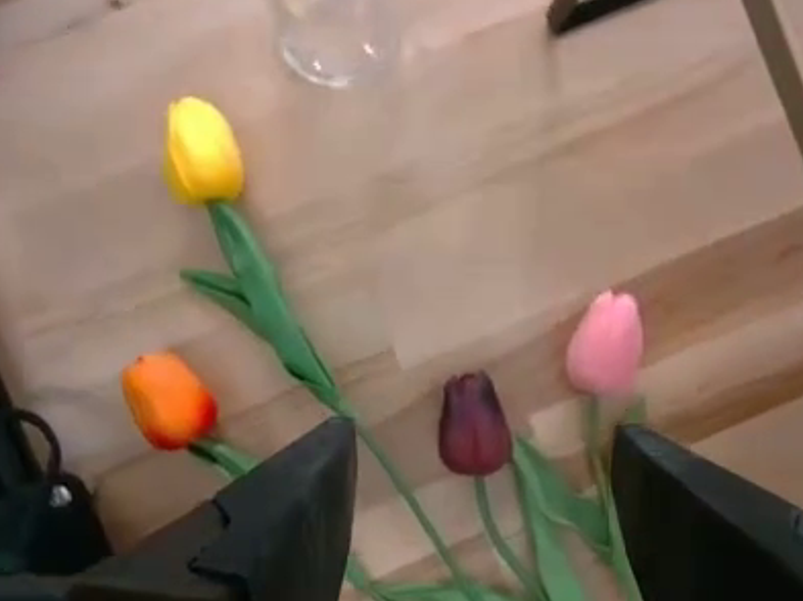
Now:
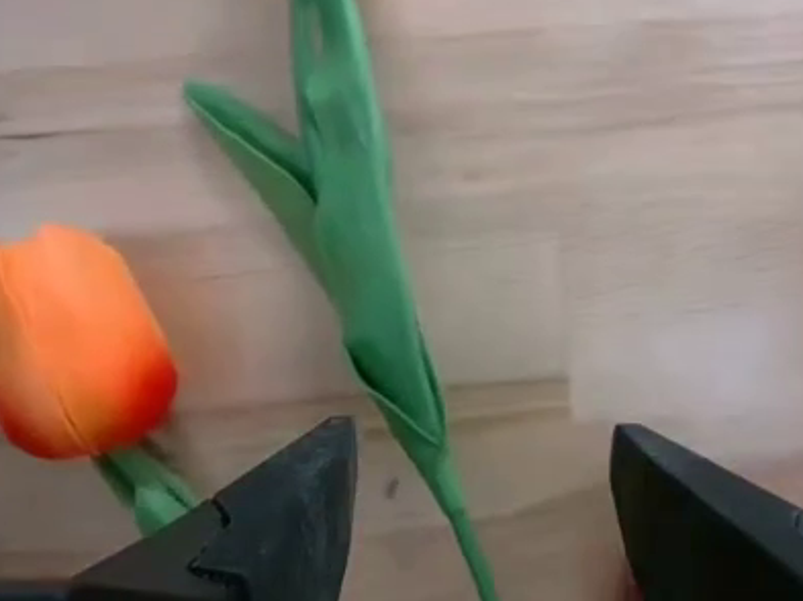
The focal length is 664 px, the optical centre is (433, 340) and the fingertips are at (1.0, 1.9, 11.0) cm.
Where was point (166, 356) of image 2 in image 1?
[209, 396]
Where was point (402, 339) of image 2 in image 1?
[304, 355]
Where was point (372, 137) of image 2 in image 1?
[265, 275]
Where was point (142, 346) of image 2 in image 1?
[198, 394]
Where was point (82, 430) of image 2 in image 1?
[186, 434]
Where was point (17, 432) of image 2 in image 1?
[161, 442]
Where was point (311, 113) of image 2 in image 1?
[237, 273]
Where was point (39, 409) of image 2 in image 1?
[167, 430]
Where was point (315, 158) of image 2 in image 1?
[244, 290]
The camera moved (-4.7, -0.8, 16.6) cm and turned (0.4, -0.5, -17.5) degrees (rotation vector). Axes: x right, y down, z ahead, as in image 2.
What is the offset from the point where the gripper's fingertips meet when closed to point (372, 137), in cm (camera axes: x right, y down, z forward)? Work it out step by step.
In image 1: (265, 275)
Lens distortion: small
Without the rotation = (265, 275) rotated by (-0.4, 0.5, 17.5) degrees = (298, 233)
Shift in y = 233 − 137 = 96 px
Pixels from centre = 233 − 340 = -107 px
Depth = (focal length × move down − pixels from centre × move ahead) ÷ shift = (664 × (-0.8) − (-107) × 16.6) ÷ 96 = (-531.2 − (-1776.2)) ÷ 96 = 1245 ÷ 96 = 13.0 cm
Right of the camera = (x − centre x) × depth ÷ focal length = (372 − 433) × 13.0 ÷ 664 = -1.2 cm
Down from the camera = (y − centre y) × depth ÷ focal length = (137 − 340) × 13.0 ÷ 664 = -4.0 cm
From the fingertips = (right, down, depth) − fingertips = (-1.2, -4.0, 13.0) − (1.0, 1.9, 11.0) = (-2.2, -5.9, 2.0) cm
If I closed now, would that point be between the fingertips? no
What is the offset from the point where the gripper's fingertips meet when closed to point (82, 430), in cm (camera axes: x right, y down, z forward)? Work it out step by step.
In image 1: (186, 434)
Lens distortion: small
Without the rotation = (186, 434) rotated by (-0.4, 0.5, 17.5) degrees = (175, 361)
Shift in x = 175 − 82 = 93 px
Pixels from centre = 175 − 433 = -258 px
Depth = (focal length × move right − pixels from centre × move ahead) ÷ shift = (664 × (-4.7) − (-258) × 16.6) ÷ 93 = (-3120.8 − (-4282.8)) ÷ 93 = 1162 ÷ 93 = 12.5 cm
Right of the camera = (x − centre x) × depth ÷ focal length = (82 − 433) × 12.5 ÷ 664 = -6.6 cm
Down from the camera = (y − centre y) × depth ÷ focal length = (430 − 340) × 12.5 ÷ 664 = 1.7 cm
From the fingertips = (right, down, depth) − fingertips = (-6.6, 1.7, 12.5) − (1.0, 1.9, 11.0) = (-7.6, -0.2, 1.5) cm
If I closed now, would that point be between the fingertips? no
